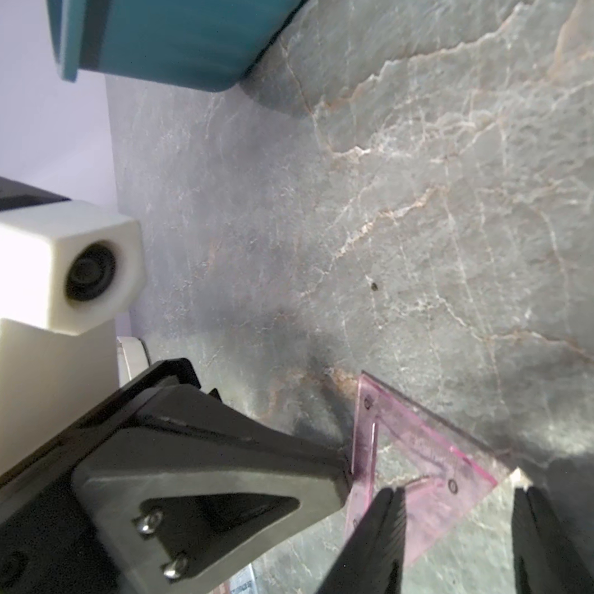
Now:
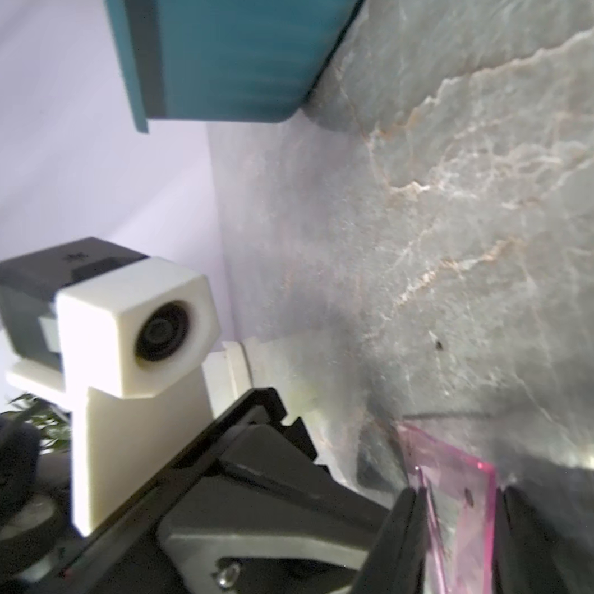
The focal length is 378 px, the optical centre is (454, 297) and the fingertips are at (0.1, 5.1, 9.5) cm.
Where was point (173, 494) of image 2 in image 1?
[86, 445]
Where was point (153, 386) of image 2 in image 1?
[78, 324]
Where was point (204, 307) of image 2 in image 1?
[133, 254]
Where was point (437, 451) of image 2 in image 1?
[370, 382]
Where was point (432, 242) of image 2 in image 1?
[371, 196]
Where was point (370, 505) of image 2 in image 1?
[306, 443]
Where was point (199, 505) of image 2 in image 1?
[121, 450]
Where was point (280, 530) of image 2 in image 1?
[213, 467]
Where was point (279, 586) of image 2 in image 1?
[200, 540]
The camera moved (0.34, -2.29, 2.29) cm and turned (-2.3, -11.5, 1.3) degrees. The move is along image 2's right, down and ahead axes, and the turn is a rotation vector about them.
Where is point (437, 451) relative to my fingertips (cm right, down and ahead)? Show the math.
Match in image 1: (370, 382)
Lens distortion: small
Without the rotation = (370, 382) rotated by (2.3, 11.5, -1.3) degrees = (449, 365)
Shift in y = 365 - 451 = -86 px
Pixels from centre = 365 - 297 = 68 px
Depth = (focal length * move down - pixels from centre * move ahead) / shift = (378 * (-2.29) - 68 * 2.29) / (-86) = (-865.62 - 155.72) / (-86) = -1021.34 / (-86) = 11.9 cm
Right of the camera ~ -0.5 cm
Down from the camera ~ 4.5 cm
From the fingertips = (right, down, depth) - fingertips = (-0.5, 4.5, 11.9) - (0.1, 5.1, 9.5) = (-0.6, -0.6, 2.4) cm
Would closing now pinch that exact spot? no
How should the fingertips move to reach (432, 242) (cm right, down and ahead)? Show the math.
Match in image 1: (371, 196)
Lens distortion: small, but non-square pixels can throw off triangulation
Depth by eye ~ 11.3 cm
Right of the camera = (x - centre x) * depth / focal length = (432 - 454) * 11.3 / 378 = -0.7 cm
Down from the camera = (y - centre y) * depth / focal length = (242 - 297) * 11.3 / 378 = -1.6 cm
From the fingertips = (right, down, depth) - fingertips = (-0.7, -1.6, 11.3) - (0.1, 5.1, 9.5) = (-0.8, -6.7, 1.8) cm
Would closing now pinch that exact spot? no
